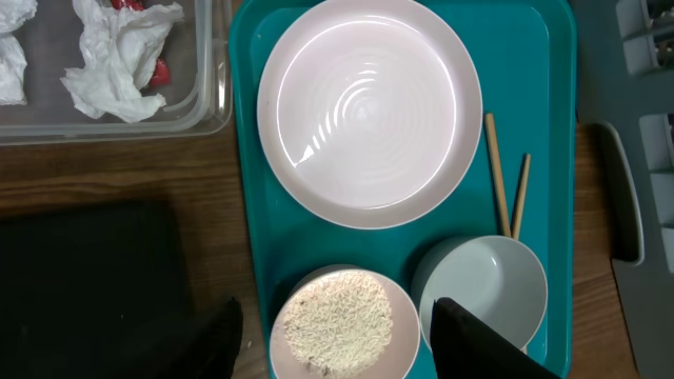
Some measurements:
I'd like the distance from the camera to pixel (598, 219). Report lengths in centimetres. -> 35.7 cm
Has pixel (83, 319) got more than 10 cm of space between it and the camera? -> yep
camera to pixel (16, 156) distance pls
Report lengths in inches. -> 9.8 in
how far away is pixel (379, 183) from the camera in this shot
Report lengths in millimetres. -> 297 mm
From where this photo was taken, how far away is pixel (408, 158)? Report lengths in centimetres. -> 30.0 cm
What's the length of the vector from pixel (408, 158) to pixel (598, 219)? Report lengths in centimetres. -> 22.9 cm
